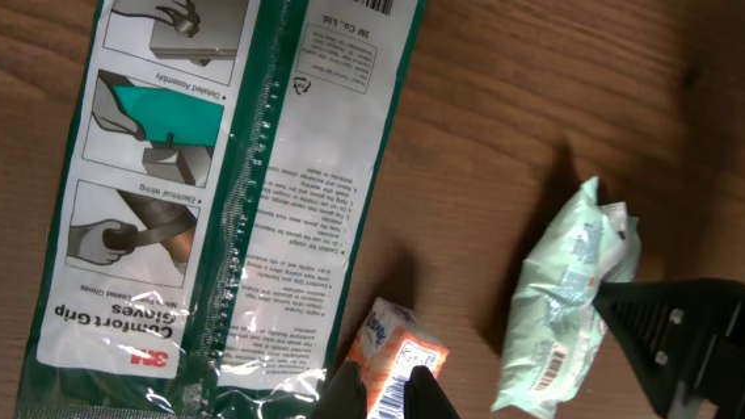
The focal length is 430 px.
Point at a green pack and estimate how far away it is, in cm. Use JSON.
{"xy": [240, 97], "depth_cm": 19.2}
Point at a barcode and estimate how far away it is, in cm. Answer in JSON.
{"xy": [558, 355], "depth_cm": 23.6}
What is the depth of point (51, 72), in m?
0.184
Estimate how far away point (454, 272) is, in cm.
24.4
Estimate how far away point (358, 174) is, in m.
0.213
